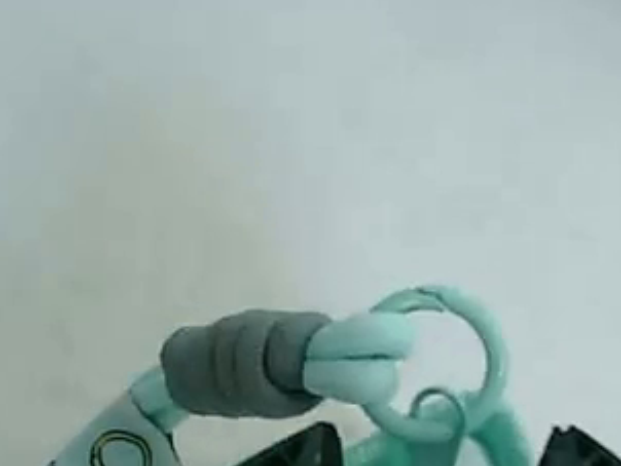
Compute the depth of the spot at pixel 50,142 in camera coordinates. Round it. Answer: 39cm
The spot at pixel 473,136 to the spot at pixel 138,161, how far? Round it. Answer: 14cm
Looking at this photo, what's the depth of the spot at pixel 554,134? Round it. Answer: 38cm
Estimate how far the spot at pixel 408,173 lies from the spot at pixel 50,142 in the physical scene. Round it. Answer: 14cm
What distance separates the spot at pixel 147,126 from the spot at pixel 554,134? Round it. Answer: 17cm
What depth would a depth sensor at the camera report for the spot at pixel 473,136? Round it. Answer: 38cm
